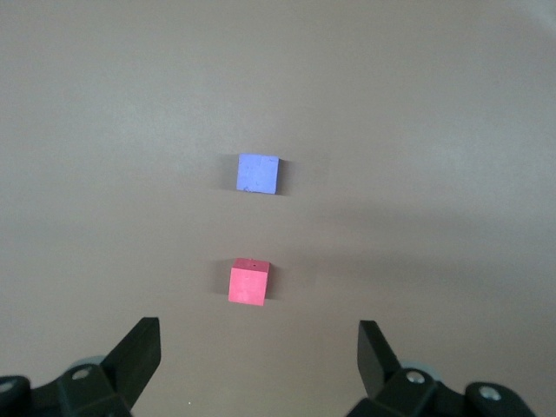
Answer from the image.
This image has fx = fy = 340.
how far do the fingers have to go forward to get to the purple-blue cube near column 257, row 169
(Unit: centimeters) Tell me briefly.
Something like 37.6 centimeters.
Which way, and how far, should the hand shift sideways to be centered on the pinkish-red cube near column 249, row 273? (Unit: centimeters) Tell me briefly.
4.1 centimeters left or so.
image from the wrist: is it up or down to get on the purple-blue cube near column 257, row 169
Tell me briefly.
Needs to go up.
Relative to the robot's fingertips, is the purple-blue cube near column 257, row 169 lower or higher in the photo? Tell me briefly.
In the photo, the purple-blue cube near column 257, row 169 appears higher than the robot's fingertips.
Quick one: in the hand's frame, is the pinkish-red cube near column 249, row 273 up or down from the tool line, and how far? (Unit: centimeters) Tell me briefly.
Go 7.2 centimeters down.
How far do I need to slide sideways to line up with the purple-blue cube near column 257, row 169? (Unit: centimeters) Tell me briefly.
2.7 centimeters left, more or less.
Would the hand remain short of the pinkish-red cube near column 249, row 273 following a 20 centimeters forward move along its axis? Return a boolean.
true
